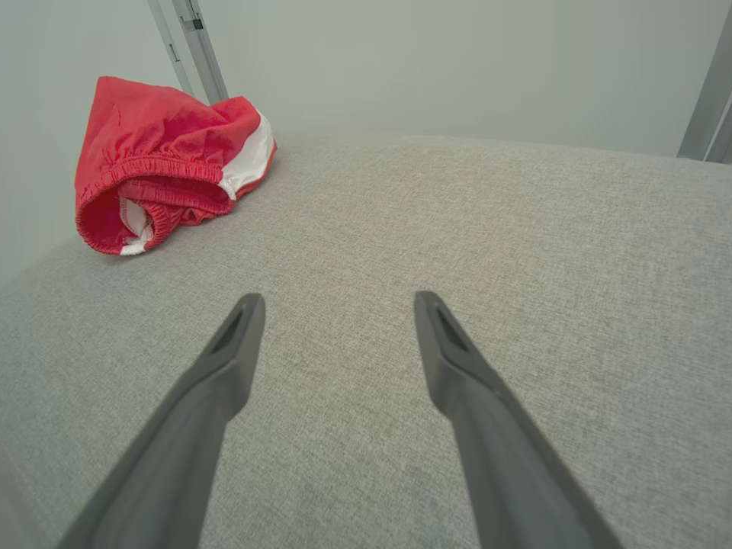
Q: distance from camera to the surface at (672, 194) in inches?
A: Around 11.4 inches
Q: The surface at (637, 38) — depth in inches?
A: Around 20.7 inches
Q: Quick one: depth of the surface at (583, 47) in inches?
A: Around 22.1 inches
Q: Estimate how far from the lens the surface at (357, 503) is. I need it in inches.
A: Around 6.4 inches
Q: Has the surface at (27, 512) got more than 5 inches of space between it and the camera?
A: Yep
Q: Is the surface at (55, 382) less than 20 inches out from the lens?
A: Yep
